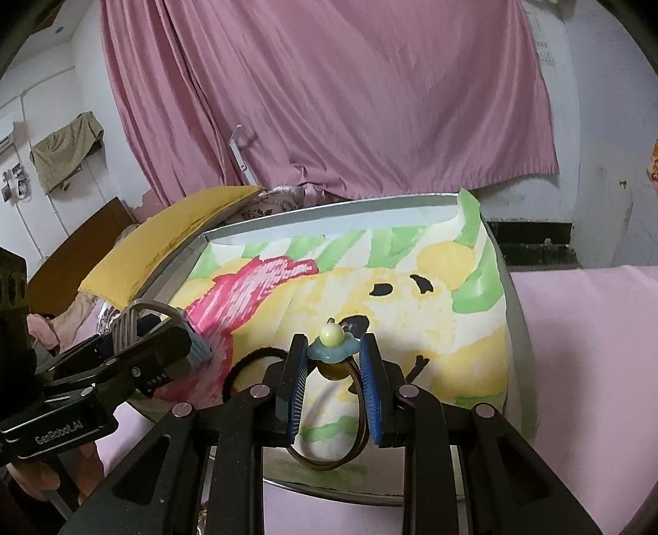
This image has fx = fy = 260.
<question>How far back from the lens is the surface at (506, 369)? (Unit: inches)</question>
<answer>4in.</answer>
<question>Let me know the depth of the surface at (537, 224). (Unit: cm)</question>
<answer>It's about 104cm away.</answer>
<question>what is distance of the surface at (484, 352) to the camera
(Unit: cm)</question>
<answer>13cm from the camera.</answer>
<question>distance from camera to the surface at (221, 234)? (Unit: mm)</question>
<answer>Its depth is about 346mm.</answer>
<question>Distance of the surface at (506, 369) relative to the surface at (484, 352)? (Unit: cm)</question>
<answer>I'd say 2cm.</answer>
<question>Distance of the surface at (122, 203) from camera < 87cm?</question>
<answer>nope</answer>
